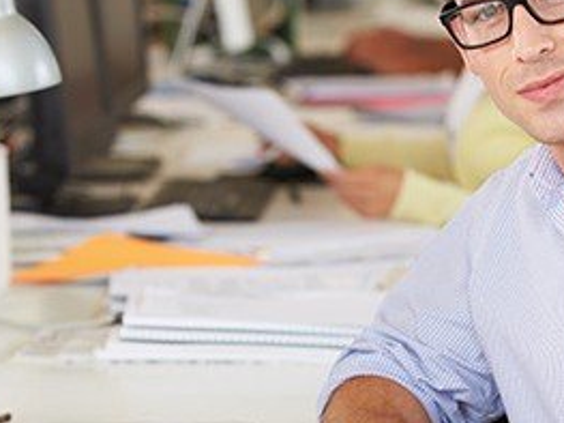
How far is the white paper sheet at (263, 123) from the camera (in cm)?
334.8
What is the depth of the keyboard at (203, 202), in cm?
336.0
